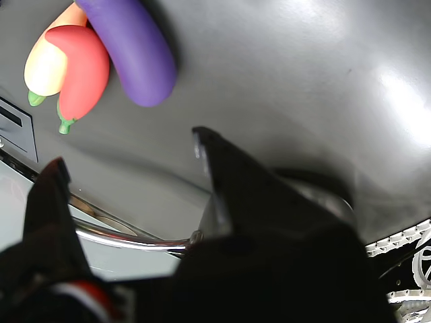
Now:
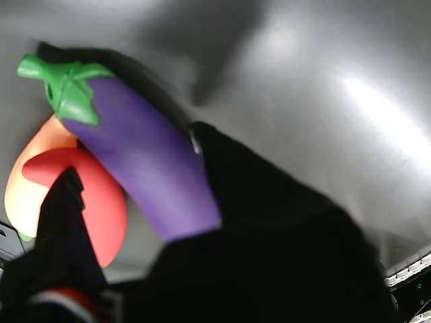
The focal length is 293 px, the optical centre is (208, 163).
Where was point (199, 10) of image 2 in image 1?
out of view
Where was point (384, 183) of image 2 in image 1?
[333, 96]
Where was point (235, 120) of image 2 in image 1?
[190, 17]
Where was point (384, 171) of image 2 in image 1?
[327, 81]
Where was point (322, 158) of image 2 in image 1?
[262, 55]
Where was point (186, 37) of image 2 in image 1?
out of view
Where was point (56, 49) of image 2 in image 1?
out of view
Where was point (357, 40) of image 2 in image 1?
out of view
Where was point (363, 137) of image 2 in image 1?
[294, 39]
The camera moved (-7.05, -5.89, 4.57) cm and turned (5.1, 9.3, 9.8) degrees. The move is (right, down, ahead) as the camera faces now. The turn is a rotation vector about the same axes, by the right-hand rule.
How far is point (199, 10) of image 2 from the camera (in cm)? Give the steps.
Same point in image 1: out of view, so can't triangulate
Depth by eye ≈ 9.8 cm
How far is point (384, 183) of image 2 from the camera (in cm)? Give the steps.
Same point in image 1: (333, 96)
Lens distortion: too large to triangulate
Depth by eye ≈ 17.1 cm
